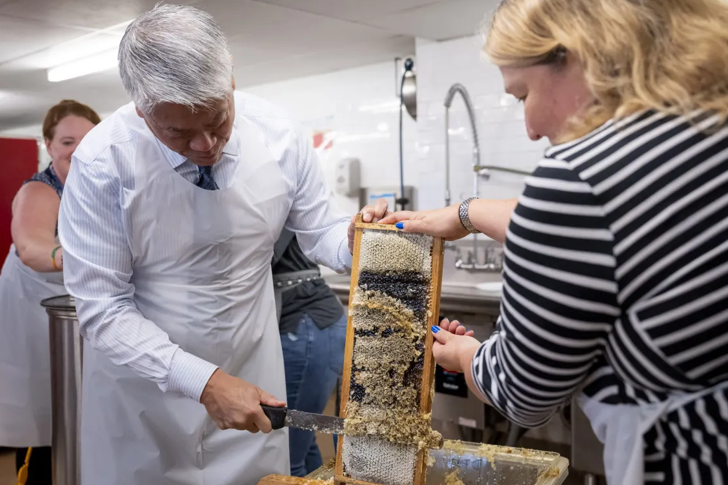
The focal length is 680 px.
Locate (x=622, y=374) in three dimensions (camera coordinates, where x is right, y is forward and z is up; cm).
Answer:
(34, 90, -17)

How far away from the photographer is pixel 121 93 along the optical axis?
569 centimetres

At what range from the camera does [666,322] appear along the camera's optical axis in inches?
32.5

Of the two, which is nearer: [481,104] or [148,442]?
[148,442]

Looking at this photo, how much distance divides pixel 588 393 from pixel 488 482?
0.67 meters

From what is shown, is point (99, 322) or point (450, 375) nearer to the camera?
point (99, 322)

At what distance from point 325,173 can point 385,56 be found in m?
1.14

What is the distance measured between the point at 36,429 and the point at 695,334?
2.74 metres

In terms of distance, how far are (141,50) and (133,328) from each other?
628 millimetres

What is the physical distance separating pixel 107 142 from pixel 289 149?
1.54 feet

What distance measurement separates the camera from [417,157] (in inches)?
183

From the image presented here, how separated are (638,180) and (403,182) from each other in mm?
3756

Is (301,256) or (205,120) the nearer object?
(205,120)

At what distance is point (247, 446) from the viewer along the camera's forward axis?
177 cm

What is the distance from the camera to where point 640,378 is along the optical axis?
0.88 meters

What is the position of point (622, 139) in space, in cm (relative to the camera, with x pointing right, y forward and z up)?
(32, 84, 13)

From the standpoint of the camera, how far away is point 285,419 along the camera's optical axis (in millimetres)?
1399

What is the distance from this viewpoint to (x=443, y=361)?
1285mm

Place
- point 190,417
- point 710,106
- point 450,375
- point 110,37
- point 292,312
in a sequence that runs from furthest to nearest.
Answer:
point 110,37, point 450,375, point 292,312, point 190,417, point 710,106

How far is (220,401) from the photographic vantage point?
1.46m

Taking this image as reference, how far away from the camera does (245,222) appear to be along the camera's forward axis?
5.65 ft

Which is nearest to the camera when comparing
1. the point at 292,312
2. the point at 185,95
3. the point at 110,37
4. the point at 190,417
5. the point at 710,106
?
the point at 710,106

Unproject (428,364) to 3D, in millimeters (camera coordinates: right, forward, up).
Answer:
(130, 1371, -247)
